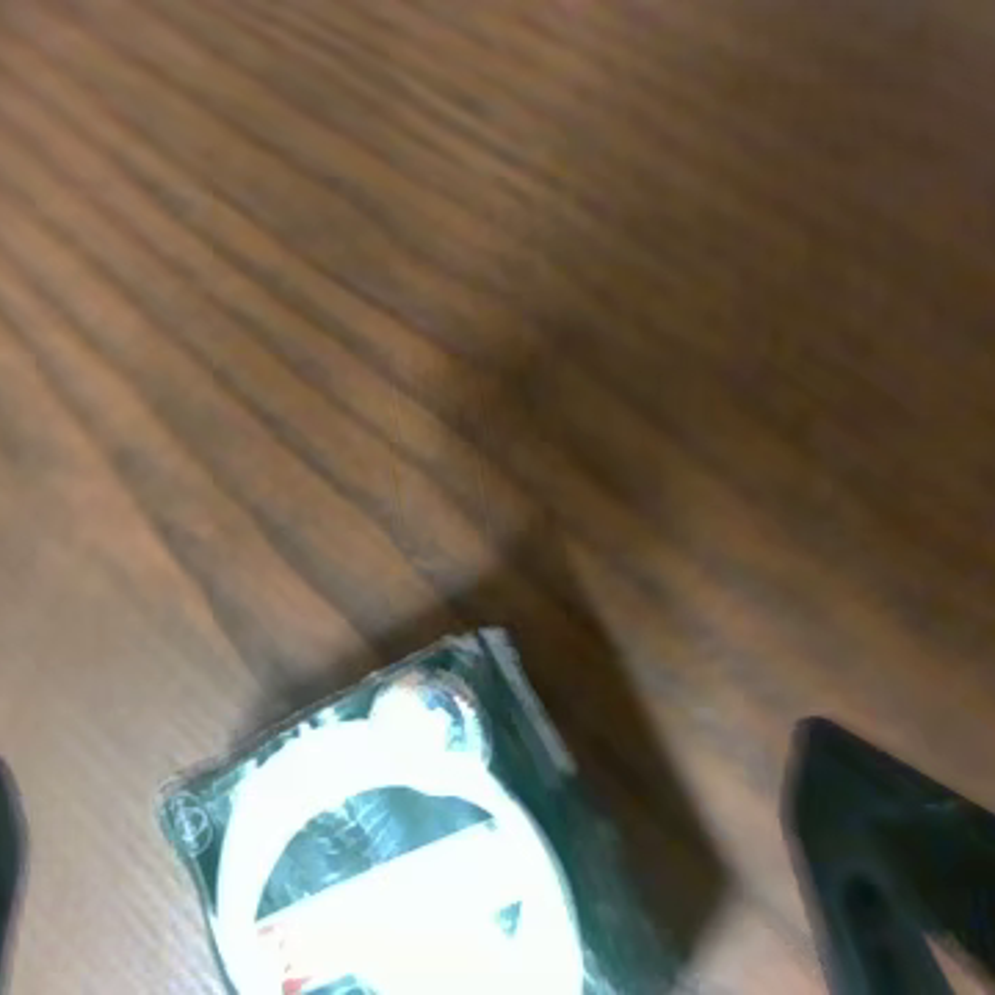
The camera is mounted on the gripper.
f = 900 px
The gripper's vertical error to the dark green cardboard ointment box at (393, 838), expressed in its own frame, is 1.2 in down.
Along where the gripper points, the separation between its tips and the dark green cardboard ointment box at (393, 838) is 1.1 in.
